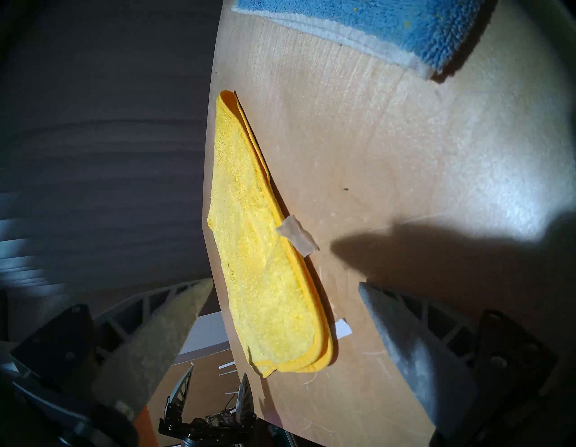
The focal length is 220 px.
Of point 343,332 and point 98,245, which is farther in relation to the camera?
point 98,245

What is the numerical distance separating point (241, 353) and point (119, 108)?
1056 mm

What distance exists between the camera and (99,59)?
24.71 inches

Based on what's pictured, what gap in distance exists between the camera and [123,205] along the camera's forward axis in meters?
1.23

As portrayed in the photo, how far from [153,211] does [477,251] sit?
1589mm

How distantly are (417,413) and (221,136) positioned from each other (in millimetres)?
353

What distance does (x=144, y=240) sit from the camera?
1.55 metres

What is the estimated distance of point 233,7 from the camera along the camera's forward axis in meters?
0.20

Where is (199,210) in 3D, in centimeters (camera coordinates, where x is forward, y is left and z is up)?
(150.7, 59.3, 7.9)

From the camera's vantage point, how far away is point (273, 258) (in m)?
0.20

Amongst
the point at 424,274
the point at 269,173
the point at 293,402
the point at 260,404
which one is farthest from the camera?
the point at 260,404

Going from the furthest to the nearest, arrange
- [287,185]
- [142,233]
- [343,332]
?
[142,233] → [287,185] → [343,332]

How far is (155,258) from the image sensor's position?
1.78 m

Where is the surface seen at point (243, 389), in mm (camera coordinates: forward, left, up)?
(328, 68, -275)

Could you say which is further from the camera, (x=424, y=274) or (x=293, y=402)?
(x=293, y=402)

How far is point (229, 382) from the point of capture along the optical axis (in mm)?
1426

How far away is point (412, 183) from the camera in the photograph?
0.09 m

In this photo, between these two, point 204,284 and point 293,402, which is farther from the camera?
point 293,402

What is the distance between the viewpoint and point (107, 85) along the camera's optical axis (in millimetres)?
726

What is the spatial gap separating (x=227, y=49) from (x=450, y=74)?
0.34 metres

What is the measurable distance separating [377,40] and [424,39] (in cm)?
2.6

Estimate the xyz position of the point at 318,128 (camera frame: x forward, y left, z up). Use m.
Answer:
(0.142, -0.023, 0.062)

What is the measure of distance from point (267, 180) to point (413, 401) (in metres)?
0.20
